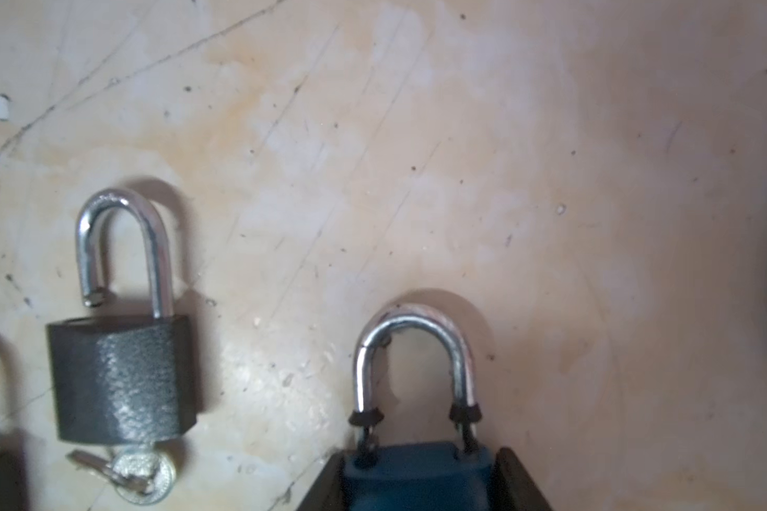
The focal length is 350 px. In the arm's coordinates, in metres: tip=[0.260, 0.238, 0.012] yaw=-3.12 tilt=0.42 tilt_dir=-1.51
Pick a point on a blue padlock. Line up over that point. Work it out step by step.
Blue padlock: pixel (416, 488)
Going straight down, the gripper lands at: (413, 476)
Offset right in the image ~ 0.001 m
Offset up in the image ~ 0.005 m (measured in the arm's xy plane; from this camera angle, the point appears below the landing spot)
Image right, in the arm's axes = (cos(yaw), sin(yaw)) = (cos(-3.12), sin(-3.12)) = (-1.000, -0.022)
Image up, in the arm's axes = (-sin(yaw), cos(yaw)) = (0.022, -1.000)
Move = offset right * image right + offset up * image up = 0.001 * (-1.000, -0.022) + 0.005 * (0.022, -1.000) = (-0.001, -0.005) m
Goal = tip + move = (0.260, 0.238) + (-0.001, -0.005) = (0.259, 0.233) m
Length of the move = sqrt((-0.001)**2 + (-0.005)**2) = 0.005 m
Lined up before the move (within 0.02 m)? 0.005 < 0.02, so yes
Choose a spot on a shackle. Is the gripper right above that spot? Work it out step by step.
Shackle: pixel (113, 197)
Going straight down, the gripper lands at: (413, 476)
Offset right in the image ~ -0.075 m
Offset up in the image ~ 0.069 m
Image right, in the arm's axes = (cos(yaw), sin(yaw)) = (cos(-3.12), sin(-3.12)) = (-1.000, -0.022)
Image up, in the arm's axes = (-sin(yaw), cos(yaw)) = (0.022, -1.000)
Move = offset right * image right + offset up * image up = -0.075 * (-1.000, -0.022) + 0.069 * (0.022, -1.000) = (0.077, -0.067) m
Goal = tip + move = (0.260, 0.238) + (0.077, -0.067) = (0.337, 0.171) m
Length of the move = sqrt(0.077**2 + (-0.067)**2) = 0.102 m
Lined up (within 0.02 m)? 0.102 >= 0.02, so no
